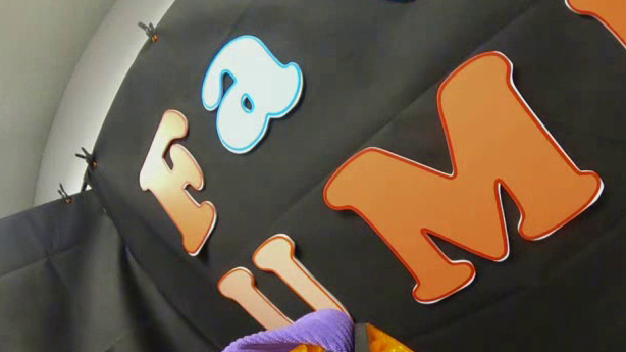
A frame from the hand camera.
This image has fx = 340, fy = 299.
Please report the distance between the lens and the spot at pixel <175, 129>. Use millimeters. around 791 mm
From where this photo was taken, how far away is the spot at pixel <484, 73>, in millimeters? around 426 mm
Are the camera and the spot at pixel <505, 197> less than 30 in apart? yes
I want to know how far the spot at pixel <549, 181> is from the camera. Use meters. around 0.407 m
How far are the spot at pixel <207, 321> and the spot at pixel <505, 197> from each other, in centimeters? around 85.8 cm
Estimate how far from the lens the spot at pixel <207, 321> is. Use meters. around 0.840 m
